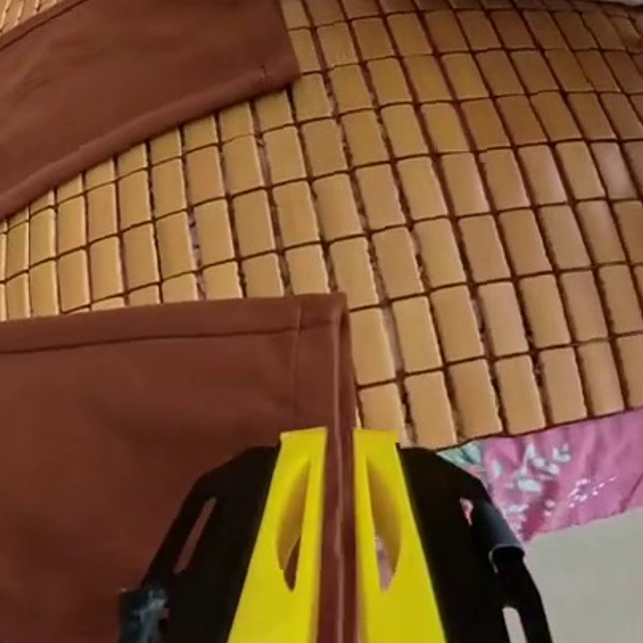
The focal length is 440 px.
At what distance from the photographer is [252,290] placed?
0.907 feet

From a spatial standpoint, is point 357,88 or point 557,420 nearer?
point 557,420

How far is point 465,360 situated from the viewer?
251 millimetres

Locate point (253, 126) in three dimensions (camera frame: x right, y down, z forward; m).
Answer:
(-0.047, -0.139, 0.307)

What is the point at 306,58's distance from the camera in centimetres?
31.4

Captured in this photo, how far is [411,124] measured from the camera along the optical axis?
290mm

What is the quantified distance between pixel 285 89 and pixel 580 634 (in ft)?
3.414

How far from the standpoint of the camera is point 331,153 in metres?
0.292

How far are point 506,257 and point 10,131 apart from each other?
16.46 inches

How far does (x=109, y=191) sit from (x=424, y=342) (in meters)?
0.247

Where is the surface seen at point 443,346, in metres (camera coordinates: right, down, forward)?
(0.070, 0.013, 0.254)

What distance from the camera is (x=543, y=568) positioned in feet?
2.352

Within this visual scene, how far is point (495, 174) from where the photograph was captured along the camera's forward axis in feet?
0.905

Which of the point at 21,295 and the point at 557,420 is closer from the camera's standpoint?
the point at 557,420

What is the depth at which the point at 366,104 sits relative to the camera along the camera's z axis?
0.298 meters

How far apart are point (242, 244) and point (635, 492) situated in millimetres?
311

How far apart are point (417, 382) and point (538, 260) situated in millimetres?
108

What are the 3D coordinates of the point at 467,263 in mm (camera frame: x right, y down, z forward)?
(87, -38, 266)

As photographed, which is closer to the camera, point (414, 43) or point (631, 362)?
point (631, 362)

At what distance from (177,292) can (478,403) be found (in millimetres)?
198

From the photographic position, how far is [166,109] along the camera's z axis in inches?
12.43
